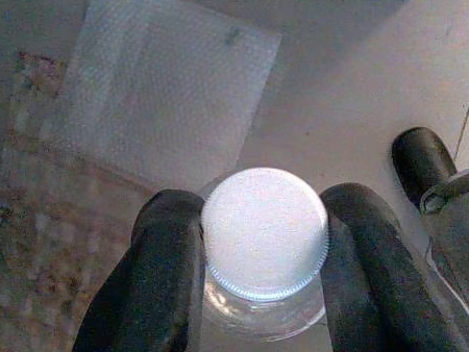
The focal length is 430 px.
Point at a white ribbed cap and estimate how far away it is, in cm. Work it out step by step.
Pixel: (265, 222)
Edge pixels: (258, 168), (274, 300)
Size in the image = √((274 - 258)² + (300 - 168)²) = 133 px
Actual size ≈ 2.9 cm
Distance = focal length × actual size / size in the image = 430 × 2.9 / 133 = 9.4 cm
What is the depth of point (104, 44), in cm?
68.3
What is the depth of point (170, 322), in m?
0.060
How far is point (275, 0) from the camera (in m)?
0.602
